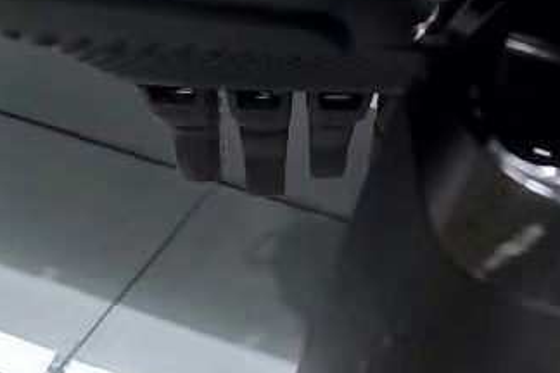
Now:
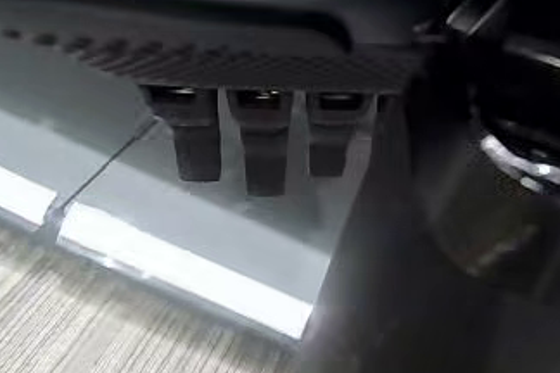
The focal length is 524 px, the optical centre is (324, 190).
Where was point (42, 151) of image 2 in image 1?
[43, 306]
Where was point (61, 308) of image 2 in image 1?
out of view
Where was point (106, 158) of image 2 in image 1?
[108, 303]
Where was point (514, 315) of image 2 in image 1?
on the gripper
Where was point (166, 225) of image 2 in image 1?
out of view
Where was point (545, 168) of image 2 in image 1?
on the gripper
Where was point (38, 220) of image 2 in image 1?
out of view
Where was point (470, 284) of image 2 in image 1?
on the gripper
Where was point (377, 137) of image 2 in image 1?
on the gripper
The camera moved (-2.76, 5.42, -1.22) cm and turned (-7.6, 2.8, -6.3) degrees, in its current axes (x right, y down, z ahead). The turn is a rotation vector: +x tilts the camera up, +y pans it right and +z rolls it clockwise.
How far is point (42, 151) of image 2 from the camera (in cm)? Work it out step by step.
Match in image 1: (43, 306)
Lens distortion: small
Without the rotation = (43, 306) rotated by (7.6, -2.8, 6.3) degrees = (7, 204)
Disparity in y = 204 - 151 = 53 px
Pixels from centre = 204 - 190 = 14 px
Depth = (focal length * move down - pixels from centre * move ahead) / disparity = (524 * 5.42 - 14 * (-1.22)) / 53 = (2840.08 - (-17.08)) / 53 = 2857.16 / 53 = 53.9 cm
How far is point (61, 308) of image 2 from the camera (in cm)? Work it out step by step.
Match in image 1: out of view, so can't triangulate
Depth ≈ 57.1 cm
